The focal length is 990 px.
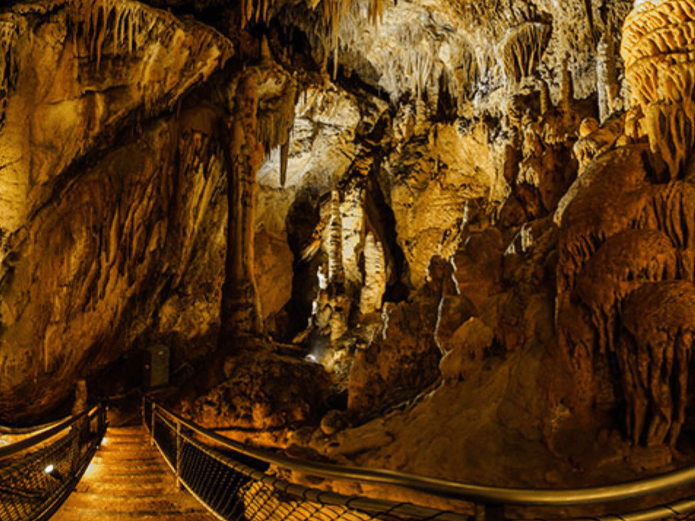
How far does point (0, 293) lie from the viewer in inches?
499

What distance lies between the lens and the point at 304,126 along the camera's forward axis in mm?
16532

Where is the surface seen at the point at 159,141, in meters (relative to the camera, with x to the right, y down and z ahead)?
(-2.55, -1.63, 13.96)

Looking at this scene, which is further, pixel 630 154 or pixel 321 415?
pixel 321 415

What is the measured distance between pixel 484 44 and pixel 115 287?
6.41m

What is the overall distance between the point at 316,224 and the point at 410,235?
8.07 ft

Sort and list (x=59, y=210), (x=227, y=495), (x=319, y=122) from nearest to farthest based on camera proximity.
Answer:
(x=227, y=495)
(x=59, y=210)
(x=319, y=122)

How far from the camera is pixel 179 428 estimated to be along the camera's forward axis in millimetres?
7985

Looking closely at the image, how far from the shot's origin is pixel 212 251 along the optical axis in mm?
15123

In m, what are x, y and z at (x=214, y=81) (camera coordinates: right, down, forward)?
(-1.91, -2.61, 14.74)

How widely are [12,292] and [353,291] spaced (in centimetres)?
608

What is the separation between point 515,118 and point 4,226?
6.99m

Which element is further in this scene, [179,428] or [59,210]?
[59,210]

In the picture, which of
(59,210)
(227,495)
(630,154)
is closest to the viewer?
(227,495)

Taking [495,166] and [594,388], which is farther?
[495,166]

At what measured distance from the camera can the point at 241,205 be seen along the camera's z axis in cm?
1514

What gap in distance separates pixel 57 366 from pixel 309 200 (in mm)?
6387

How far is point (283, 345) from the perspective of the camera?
653 inches

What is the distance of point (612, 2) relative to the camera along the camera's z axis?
12.9m

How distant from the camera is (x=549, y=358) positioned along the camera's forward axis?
7266 mm

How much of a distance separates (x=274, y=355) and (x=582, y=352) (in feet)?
25.3

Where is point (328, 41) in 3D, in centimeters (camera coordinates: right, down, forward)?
(-29, -349, 1587)

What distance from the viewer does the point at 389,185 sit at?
1685 centimetres
